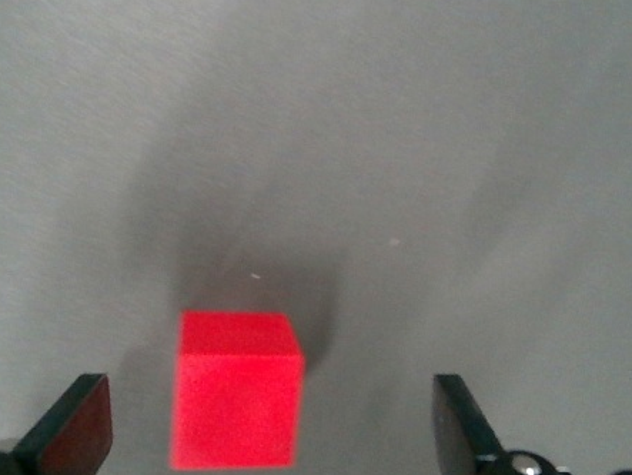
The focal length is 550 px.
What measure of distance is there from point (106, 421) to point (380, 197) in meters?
0.11

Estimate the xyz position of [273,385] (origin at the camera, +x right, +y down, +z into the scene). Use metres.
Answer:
(-0.012, 0.039, 0.149)

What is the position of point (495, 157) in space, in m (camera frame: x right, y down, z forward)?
(0.062, -0.028, 0.190)

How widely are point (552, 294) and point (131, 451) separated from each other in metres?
0.16

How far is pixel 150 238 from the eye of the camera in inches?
6.79

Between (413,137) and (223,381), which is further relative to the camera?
(413,137)

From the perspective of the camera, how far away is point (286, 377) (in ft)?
0.49

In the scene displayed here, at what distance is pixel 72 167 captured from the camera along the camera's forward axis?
0.16m

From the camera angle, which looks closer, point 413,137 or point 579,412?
point 413,137

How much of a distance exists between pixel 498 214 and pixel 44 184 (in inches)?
5.87

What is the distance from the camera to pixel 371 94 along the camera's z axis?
177mm

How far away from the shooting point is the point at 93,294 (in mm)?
172

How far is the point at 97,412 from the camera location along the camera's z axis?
0.475 feet

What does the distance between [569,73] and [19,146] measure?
0.18 metres

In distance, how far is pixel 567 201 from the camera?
0.20 meters

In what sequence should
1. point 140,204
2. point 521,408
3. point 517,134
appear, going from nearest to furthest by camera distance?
point 140,204, point 517,134, point 521,408

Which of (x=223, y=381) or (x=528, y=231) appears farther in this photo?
(x=528, y=231)

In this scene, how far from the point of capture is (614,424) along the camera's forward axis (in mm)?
223

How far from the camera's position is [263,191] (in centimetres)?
17.6

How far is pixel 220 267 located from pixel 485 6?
12.2cm

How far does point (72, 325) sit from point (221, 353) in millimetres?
59

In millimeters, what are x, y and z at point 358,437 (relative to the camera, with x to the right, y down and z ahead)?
(15, 71, 201)

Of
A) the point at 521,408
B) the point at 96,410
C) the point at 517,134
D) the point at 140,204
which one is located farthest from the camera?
the point at 521,408
